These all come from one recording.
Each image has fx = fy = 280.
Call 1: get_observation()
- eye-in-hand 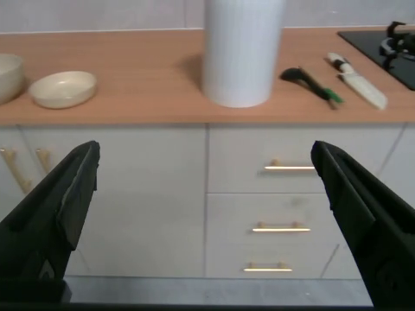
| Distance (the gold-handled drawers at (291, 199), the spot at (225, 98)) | 13 inches |
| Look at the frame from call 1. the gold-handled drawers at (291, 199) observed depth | 28 inches |
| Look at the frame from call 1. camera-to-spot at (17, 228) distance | 3 inches |
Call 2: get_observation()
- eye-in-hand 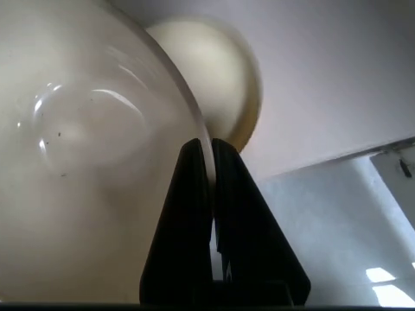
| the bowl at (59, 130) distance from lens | 7 inches |
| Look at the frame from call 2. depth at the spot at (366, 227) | 23 inches |
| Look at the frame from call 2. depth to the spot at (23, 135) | 7 inches |
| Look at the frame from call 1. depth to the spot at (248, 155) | 24 inches |
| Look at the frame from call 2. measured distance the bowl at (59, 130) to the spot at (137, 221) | 3 inches |
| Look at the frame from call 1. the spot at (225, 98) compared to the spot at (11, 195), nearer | The spot at (225, 98) |
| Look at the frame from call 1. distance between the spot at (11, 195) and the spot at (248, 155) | 24 inches |
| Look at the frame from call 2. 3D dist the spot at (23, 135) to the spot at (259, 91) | 7 inches |
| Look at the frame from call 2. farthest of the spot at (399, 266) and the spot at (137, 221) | The spot at (399, 266) |
